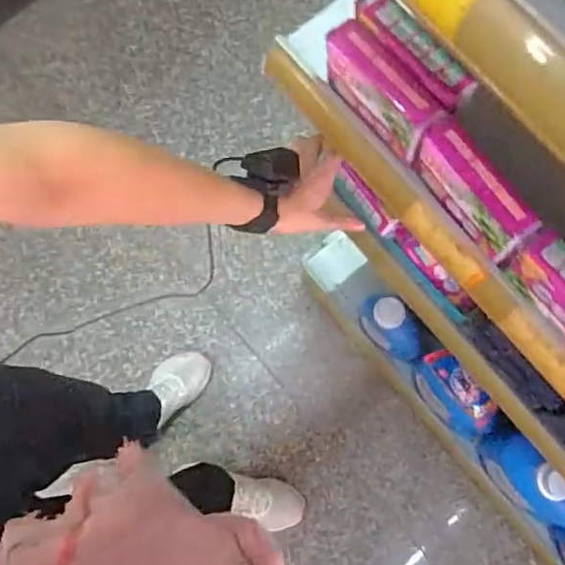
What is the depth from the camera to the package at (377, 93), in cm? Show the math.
Opposite edges: (326, 34), (424, 135)
Physical span across the line of sight: about 11.9 cm
Span in the image = sqrt((424 - 326)^2 + (135 - 34)^2) = 141 px
Focal length: about 600 px
Distance from the camera = focal length * physical span / span in the image = 600 * 11.9 / 141 = 50.6 cm
